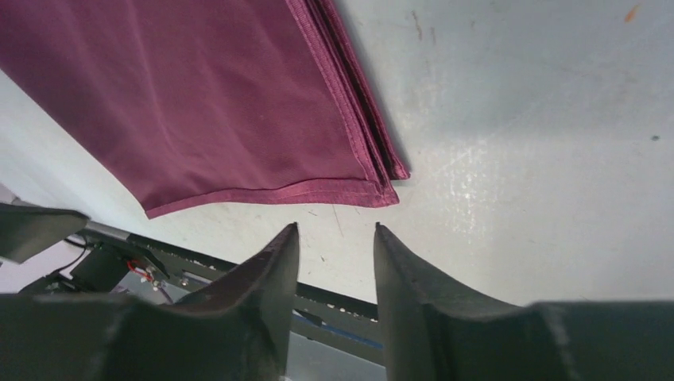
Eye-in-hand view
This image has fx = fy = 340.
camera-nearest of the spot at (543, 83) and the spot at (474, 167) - the spot at (543, 83)
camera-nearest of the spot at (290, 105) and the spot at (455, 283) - the spot at (455, 283)
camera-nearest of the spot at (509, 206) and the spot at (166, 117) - the spot at (509, 206)
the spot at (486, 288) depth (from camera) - 21.4 cm
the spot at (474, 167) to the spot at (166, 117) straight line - 18.7 cm
